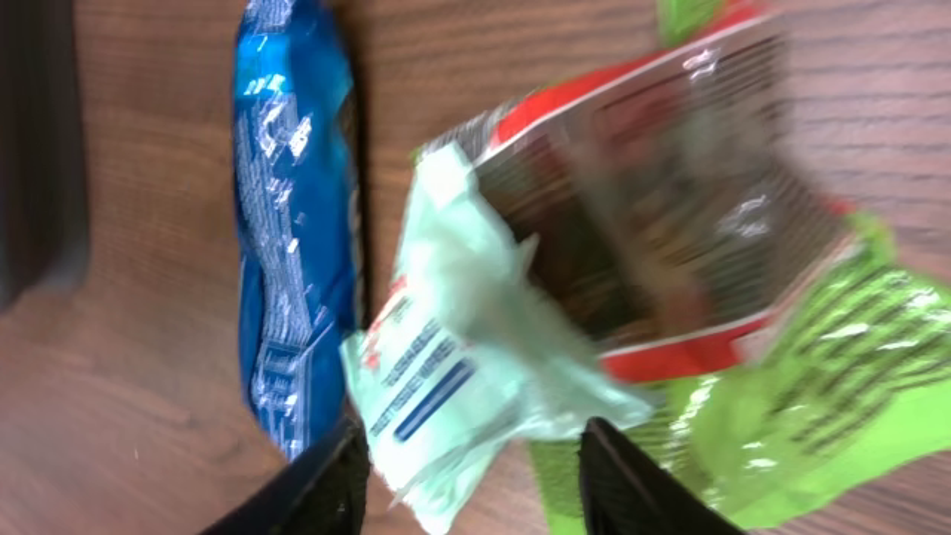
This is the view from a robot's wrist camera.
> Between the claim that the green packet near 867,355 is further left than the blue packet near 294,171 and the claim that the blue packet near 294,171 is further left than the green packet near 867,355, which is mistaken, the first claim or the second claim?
The first claim.
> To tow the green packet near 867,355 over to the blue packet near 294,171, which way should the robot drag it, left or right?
Left.
